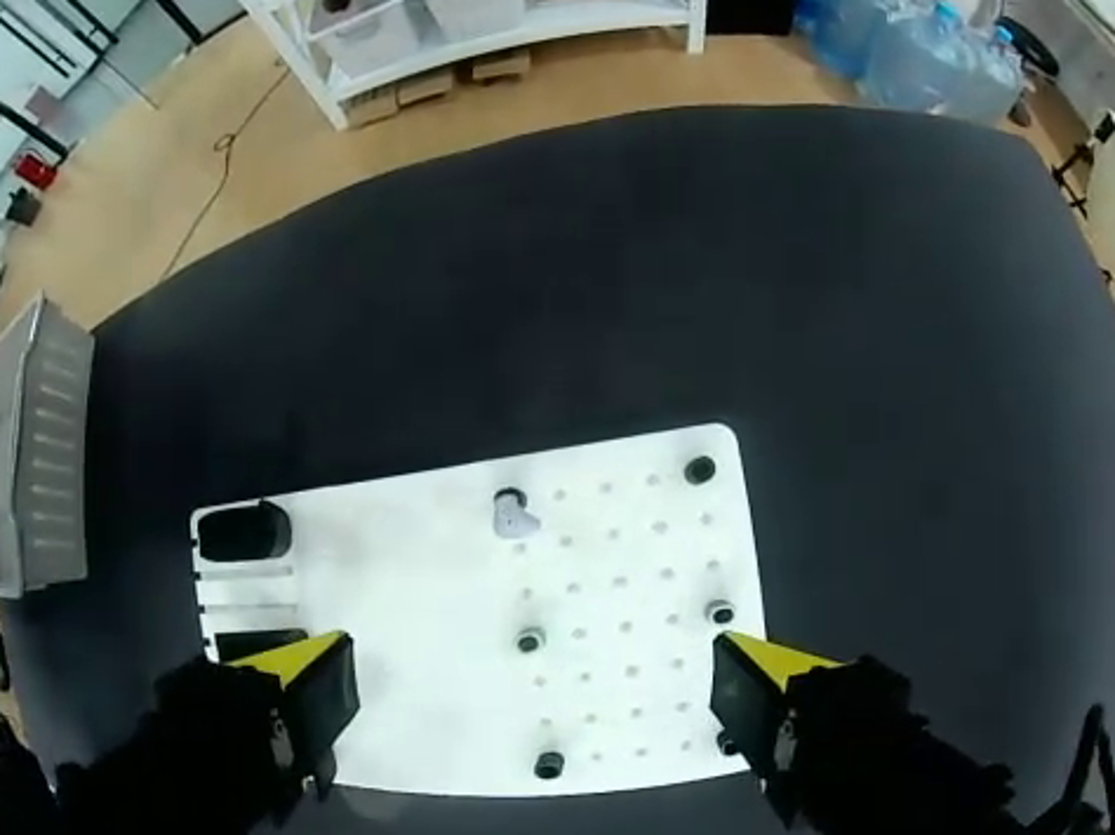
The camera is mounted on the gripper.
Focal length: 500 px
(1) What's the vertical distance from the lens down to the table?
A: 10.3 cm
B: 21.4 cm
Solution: B
